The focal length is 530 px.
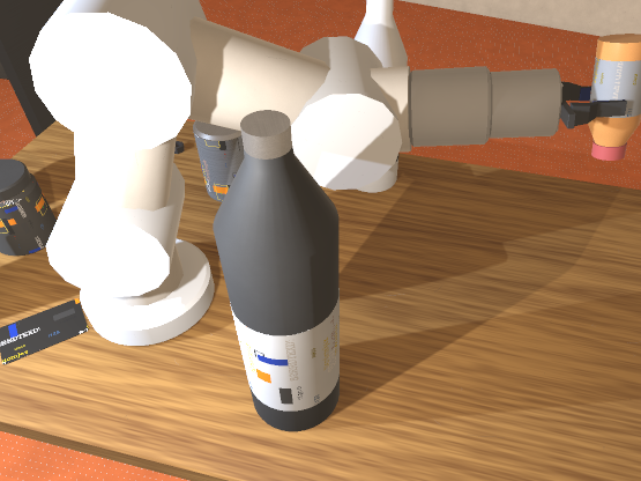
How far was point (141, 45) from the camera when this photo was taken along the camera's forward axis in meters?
0.37

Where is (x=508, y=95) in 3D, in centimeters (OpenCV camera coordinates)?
(17.0, -13.1, 47.0)

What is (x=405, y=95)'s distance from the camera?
0.48m

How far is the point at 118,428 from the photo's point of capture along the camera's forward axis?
0.52m

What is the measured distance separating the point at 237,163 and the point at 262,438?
35.6 cm

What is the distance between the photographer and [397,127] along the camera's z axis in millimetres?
484

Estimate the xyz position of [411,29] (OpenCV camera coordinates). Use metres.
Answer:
(0.465, -1.067, 2.679)

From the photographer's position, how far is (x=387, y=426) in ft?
1.67

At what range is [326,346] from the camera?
17.19 inches

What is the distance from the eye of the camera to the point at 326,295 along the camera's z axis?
0.39 m

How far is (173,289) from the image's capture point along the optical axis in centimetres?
59.6

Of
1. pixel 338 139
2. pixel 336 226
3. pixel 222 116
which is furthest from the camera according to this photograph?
pixel 338 139

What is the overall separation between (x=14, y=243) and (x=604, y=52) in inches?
26.59

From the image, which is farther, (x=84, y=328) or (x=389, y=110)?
(x=84, y=328)

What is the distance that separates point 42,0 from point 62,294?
1615mm

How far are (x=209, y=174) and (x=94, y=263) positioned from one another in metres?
0.25

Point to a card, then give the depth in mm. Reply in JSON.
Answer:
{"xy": [41, 331], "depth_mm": 606}

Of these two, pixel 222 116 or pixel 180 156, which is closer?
pixel 222 116

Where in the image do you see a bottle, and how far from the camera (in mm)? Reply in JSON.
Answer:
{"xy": [619, 82], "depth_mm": 450}
